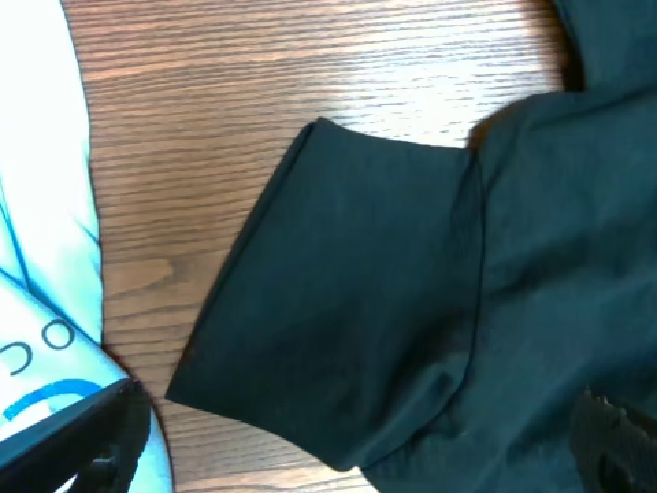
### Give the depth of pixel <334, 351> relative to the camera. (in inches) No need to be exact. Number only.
9

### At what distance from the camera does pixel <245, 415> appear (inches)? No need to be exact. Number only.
9

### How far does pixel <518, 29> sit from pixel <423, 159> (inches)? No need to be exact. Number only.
3

